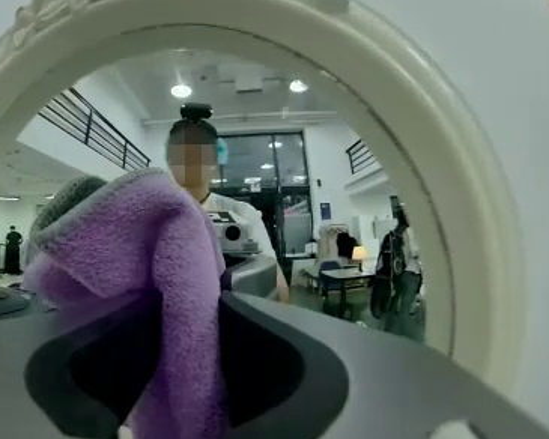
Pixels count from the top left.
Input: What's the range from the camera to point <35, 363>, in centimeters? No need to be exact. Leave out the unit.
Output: 3
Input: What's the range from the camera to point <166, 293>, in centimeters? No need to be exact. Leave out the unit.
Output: 9
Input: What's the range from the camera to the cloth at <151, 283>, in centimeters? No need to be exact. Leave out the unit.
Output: 9
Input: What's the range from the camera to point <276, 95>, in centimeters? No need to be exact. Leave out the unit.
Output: 531
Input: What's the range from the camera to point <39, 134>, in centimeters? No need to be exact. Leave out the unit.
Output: 173
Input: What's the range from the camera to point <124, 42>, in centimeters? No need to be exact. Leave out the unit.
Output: 13
